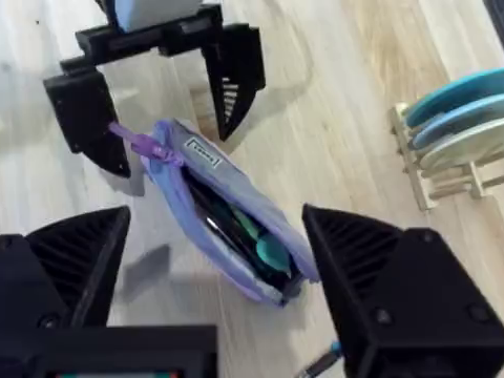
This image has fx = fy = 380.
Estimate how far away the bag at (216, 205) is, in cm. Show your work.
Physical span ≈ 21.6 cm
Opposite edges: (151, 136), (299, 292)
Span in the image = √((299 − 151)² + (292 − 136)²) = 215 px
Depth = focal length × physical span / span in the image = 380 × 21.6 / 215 = 38.2 cm
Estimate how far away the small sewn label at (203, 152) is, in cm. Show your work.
Physical span ≈ 3.7 cm
Opposite edges: (188, 140), (218, 164)
Span in the image = √((218 − 188)² + (164 − 140)²) = 38 px
Depth = focal length × physical span / span in the image = 380 × 3.7 / 38 = 37.0 cm
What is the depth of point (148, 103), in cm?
44.8
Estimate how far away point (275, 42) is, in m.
0.474
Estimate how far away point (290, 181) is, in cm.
44.1
